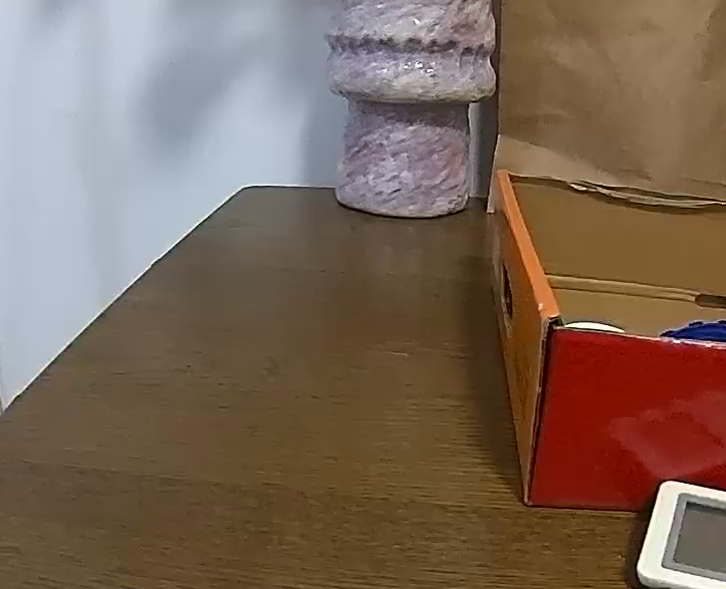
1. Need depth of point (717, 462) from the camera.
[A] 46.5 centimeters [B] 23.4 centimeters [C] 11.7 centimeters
[B]
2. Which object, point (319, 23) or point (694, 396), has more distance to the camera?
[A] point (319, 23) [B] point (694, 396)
[A]
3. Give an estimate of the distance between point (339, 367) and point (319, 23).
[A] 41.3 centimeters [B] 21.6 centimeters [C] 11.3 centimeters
[A]
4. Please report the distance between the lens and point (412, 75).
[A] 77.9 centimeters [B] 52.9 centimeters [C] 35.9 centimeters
[B]
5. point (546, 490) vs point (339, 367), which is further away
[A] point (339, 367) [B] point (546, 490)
[A]
